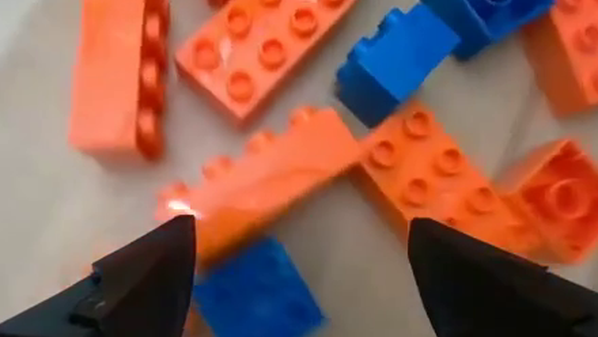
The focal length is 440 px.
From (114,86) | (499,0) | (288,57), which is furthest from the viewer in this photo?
(499,0)

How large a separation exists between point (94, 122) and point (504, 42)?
0.538 ft

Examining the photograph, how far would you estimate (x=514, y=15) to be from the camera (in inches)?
6.83

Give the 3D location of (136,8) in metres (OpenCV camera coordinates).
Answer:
(-0.051, -0.050, 0.133)

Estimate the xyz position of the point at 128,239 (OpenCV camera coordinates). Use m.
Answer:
(-0.061, 0.025, 0.151)

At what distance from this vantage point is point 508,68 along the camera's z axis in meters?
0.188

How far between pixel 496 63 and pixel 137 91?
14.4cm

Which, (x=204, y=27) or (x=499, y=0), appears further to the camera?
(x=499, y=0)

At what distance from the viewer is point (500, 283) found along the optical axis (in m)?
0.074

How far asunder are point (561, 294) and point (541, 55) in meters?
0.142

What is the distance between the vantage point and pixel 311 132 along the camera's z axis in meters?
0.140

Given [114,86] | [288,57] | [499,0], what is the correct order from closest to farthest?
[114,86] < [288,57] < [499,0]

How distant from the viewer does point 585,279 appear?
0.178 meters

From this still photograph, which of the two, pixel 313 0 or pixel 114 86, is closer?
pixel 114 86

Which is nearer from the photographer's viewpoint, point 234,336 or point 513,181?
point 234,336

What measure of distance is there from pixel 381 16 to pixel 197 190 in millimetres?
108

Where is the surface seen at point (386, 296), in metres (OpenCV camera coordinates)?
(0.031, 0.047, 0.164)

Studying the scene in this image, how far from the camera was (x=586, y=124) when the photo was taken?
0.190m

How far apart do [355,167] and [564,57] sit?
9.2cm

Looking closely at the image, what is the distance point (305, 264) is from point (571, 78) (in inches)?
4.82

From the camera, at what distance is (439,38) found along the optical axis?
0.494 feet

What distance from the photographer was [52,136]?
15.3 cm

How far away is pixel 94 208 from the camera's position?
151 mm
